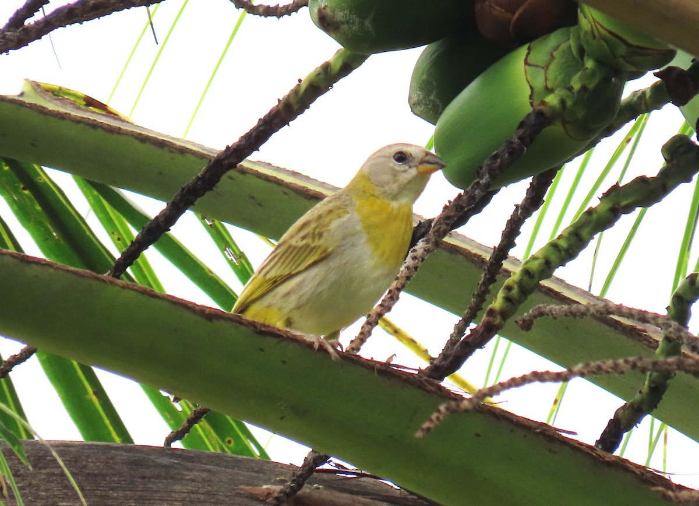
the depth at point column 522, row 93 in inches? Return JSON.
=> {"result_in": 12.7}
Which is farther away in this picture, the saffron finch at column 341, row 249 or point column 456, row 3? Return JSON.
=> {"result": "saffron finch at column 341, row 249"}
Distance between the saffron finch at column 341, row 249 and point column 643, row 190 please
(in inches) Return JSON.
=> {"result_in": 8.9}
How far is point column 456, row 3 located from point column 182, row 341 in inches? Return JSON.
=> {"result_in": 4.6}
What's the distance to point column 182, row 341 from the camera position in inches? Return JSON.
=> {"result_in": 12.6}
